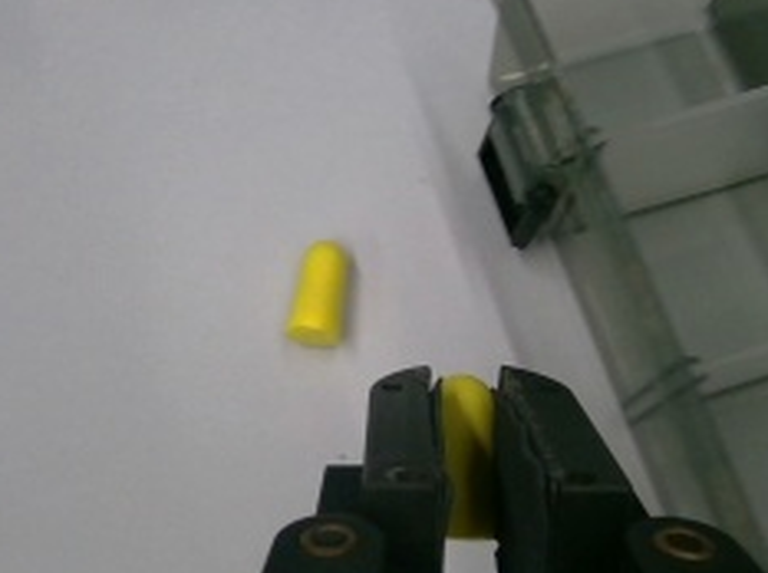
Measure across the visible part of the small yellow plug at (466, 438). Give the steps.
True size ≈ 2.1 cm
Edges: (466, 377), (466, 538)
Size in pixels = 538 - 377 = 161 px
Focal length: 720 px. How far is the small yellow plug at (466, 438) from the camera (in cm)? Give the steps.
Distance = focal length × true size / size in pixels = 720 × 2.1 / 161 = 9.4 cm
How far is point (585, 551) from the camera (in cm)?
7.1
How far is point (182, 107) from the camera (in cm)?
19.1
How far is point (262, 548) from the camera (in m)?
0.160
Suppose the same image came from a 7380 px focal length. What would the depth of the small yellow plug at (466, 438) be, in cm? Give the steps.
Distance = focal length × true size / size in pixels = 7380 × 2.1 / 161 = 96.3 cm
